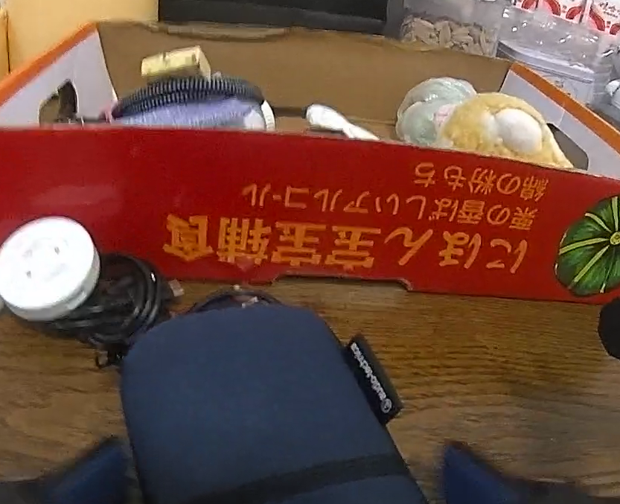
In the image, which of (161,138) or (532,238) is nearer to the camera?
(161,138)

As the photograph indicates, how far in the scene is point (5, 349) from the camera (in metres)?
0.186

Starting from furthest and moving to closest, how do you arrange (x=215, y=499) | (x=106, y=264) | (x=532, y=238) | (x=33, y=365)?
(x=532, y=238)
(x=106, y=264)
(x=33, y=365)
(x=215, y=499)

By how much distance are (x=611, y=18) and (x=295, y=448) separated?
0.691 metres

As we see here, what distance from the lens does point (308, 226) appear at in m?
0.220

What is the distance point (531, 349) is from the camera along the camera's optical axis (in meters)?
0.224

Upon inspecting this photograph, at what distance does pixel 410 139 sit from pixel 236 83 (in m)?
0.142

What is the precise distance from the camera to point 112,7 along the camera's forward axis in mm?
410

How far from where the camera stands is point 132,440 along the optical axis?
0.139 meters

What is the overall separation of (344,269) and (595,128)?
0.645ft

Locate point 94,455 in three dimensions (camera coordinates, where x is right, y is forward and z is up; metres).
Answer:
(-0.052, 0.121, -0.048)

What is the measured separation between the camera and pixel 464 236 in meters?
0.229

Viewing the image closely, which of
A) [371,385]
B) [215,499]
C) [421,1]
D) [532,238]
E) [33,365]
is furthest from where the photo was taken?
[421,1]

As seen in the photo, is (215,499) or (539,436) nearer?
(215,499)

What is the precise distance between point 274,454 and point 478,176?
138 mm

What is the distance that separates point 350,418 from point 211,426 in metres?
0.036

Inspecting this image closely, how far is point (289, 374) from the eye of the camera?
0.148m

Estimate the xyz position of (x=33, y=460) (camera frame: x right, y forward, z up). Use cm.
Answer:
(-8.6, 14.9, -6.3)

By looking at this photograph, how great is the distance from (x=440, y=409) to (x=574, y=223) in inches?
4.20

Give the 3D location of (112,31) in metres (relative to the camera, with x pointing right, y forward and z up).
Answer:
(-0.143, 0.373, 0.167)

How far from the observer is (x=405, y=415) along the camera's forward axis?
0.185 meters

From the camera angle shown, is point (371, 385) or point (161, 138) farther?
point (161, 138)

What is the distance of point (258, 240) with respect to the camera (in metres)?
0.222
